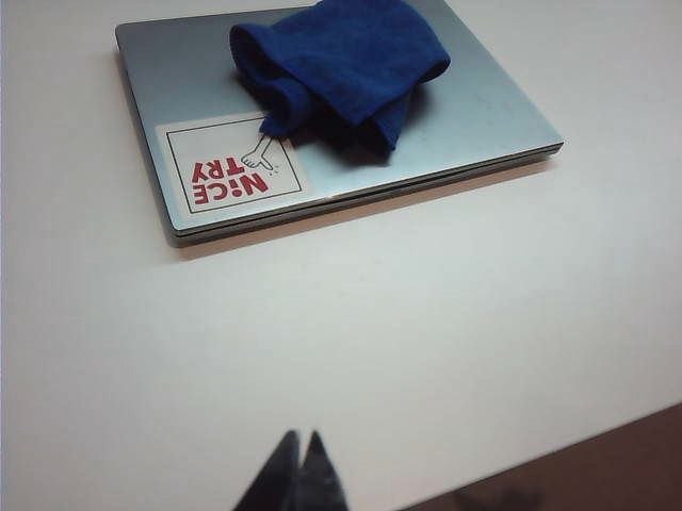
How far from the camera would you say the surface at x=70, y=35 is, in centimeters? 42.5 cm
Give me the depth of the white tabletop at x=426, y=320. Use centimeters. 31.7 cm
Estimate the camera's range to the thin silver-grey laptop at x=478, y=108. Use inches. 16.5 in
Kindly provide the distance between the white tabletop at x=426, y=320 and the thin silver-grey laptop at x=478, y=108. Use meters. 0.207 m
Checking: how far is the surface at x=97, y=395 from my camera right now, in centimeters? 26.3 cm
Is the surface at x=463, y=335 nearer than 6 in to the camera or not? nope
